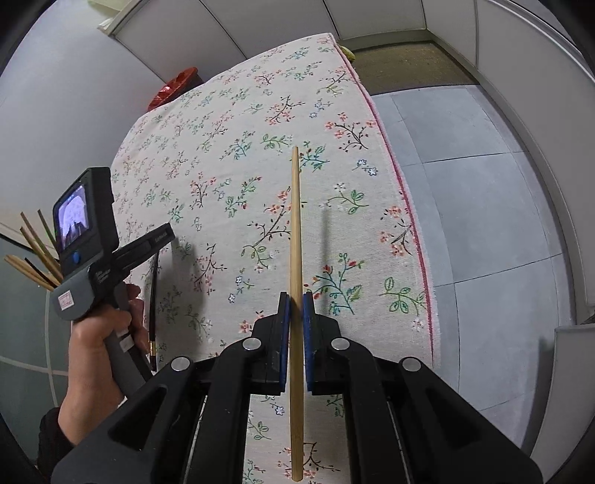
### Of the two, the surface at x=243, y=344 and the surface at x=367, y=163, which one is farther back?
surface at x=367, y=163

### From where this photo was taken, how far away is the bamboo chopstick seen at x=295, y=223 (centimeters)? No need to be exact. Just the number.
14

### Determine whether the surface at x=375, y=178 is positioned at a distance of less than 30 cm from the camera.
yes

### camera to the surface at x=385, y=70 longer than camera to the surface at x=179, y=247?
yes

